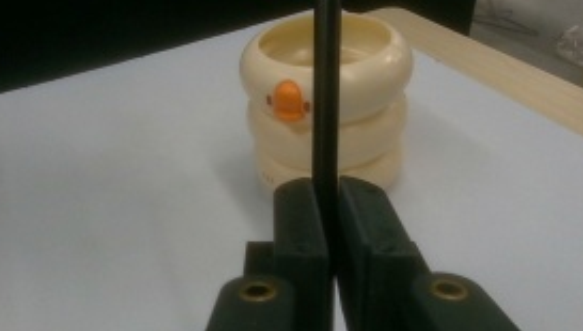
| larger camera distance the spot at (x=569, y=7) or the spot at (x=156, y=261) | The spot at (x=569, y=7) |
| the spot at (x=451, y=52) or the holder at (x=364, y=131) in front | The holder at (x=364, y=131) |
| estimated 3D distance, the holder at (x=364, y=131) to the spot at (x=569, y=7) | 256.9 cm |
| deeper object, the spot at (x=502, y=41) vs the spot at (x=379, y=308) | The spot at (x=502, y=41) |
